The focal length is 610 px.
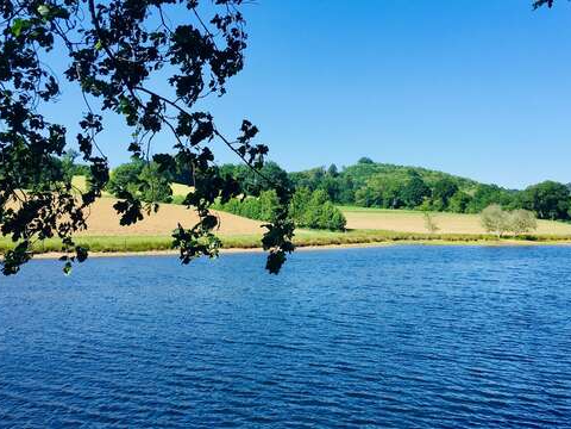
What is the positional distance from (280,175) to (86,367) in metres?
22.7

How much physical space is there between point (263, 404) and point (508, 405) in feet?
29.9

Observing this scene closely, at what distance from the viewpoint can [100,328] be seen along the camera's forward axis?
36967 mm

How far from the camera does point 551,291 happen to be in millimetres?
54521

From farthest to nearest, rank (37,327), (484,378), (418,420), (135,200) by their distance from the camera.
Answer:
1. (37,327)
2. (484,378)
3. (418,420)
4. (135,200)

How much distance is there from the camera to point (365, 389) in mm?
24204

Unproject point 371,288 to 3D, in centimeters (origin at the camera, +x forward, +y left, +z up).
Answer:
(5520, -790, -681)

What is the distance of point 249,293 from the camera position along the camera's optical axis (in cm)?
5201

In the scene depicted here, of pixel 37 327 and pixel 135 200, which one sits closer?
pixel 135 200

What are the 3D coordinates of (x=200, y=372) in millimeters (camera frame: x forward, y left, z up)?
(26981, 3754, -6974)

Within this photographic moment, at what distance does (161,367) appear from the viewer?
27.8 m

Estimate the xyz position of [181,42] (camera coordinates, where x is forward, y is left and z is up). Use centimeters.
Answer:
(738, 126, 208)

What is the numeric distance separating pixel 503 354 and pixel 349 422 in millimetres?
12574

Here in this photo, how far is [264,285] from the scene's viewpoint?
5806cm

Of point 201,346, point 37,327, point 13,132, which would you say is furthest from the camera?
point 37,327

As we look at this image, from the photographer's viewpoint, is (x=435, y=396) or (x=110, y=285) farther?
(x=110, y=285)

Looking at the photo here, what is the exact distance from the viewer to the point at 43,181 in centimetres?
1102

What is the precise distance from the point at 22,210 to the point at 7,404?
16966 millimetres

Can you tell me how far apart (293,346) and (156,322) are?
11.1m

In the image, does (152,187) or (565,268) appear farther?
(565,268)

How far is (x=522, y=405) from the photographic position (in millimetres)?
22262

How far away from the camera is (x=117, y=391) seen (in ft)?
79.9

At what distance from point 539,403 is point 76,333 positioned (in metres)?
25.3
